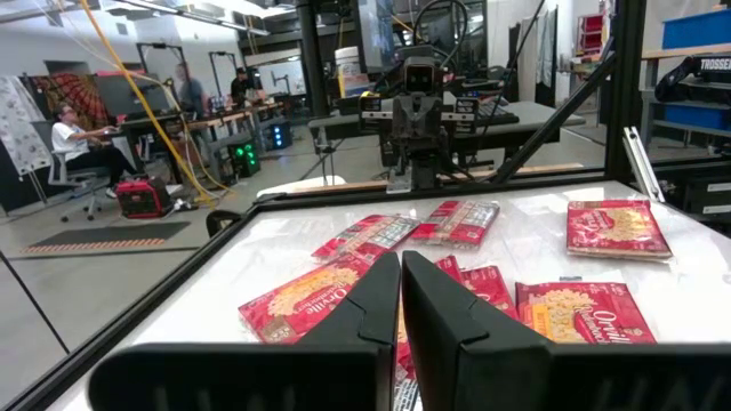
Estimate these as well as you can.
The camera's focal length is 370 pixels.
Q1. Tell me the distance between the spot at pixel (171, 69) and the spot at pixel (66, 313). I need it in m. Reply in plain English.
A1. A straight line from the spot at pixel (171, 69) to the spot at pixel (66, 313) would be 3.700 m long.

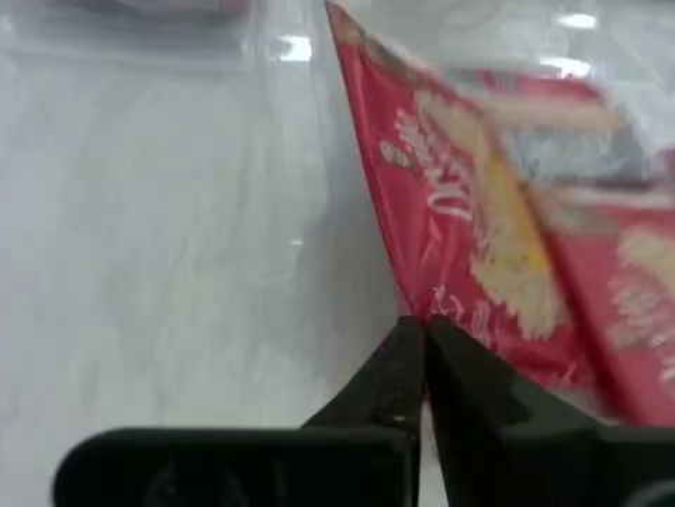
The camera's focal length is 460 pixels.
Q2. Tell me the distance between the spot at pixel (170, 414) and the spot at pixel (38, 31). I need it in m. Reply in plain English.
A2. A straight line from the spot at pixel (170, 414) to the spot at pixel (38, 31) would be 0.218 m long.

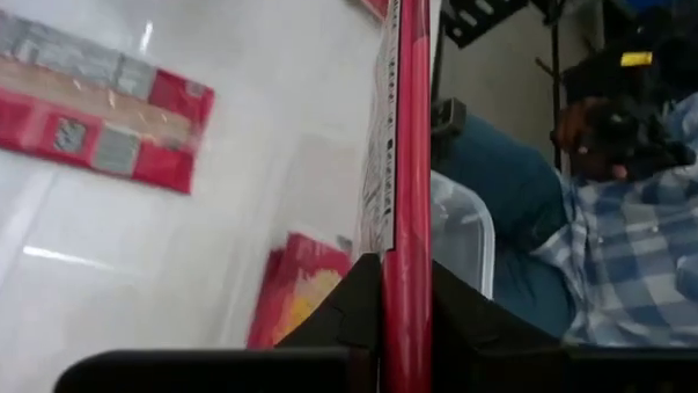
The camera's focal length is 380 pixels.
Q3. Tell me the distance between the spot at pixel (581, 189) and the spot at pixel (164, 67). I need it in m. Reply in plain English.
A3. A straight line from the spot at pixel (581, 189) to the spot at pixel (164, 67) would be 0.695 m long.

